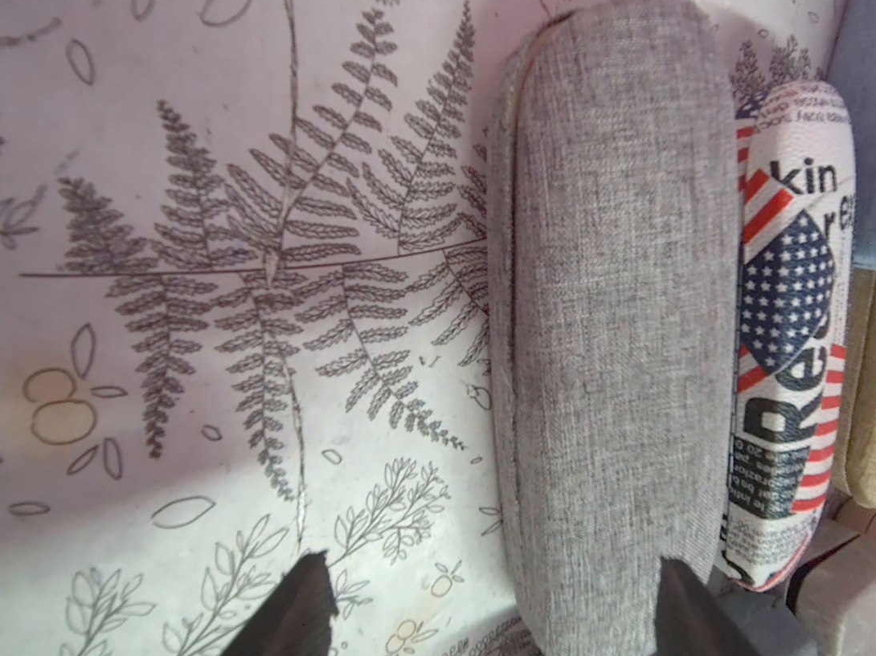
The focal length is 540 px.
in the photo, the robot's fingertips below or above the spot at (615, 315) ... below
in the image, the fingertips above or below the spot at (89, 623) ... above
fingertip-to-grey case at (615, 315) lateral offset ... 24 millimetres to the right
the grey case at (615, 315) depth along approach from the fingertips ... 42 millimetres
